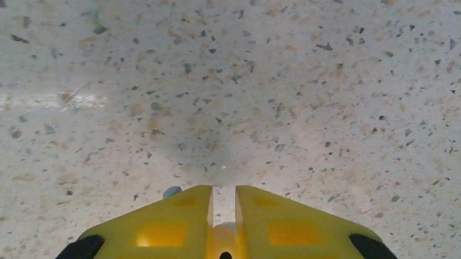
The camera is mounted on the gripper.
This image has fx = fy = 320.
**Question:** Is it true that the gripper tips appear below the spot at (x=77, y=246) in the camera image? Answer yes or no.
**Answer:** No.

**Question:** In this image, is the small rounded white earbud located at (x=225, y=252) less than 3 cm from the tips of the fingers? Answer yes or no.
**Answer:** Yes.

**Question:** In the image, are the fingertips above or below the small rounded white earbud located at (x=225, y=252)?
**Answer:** Above.

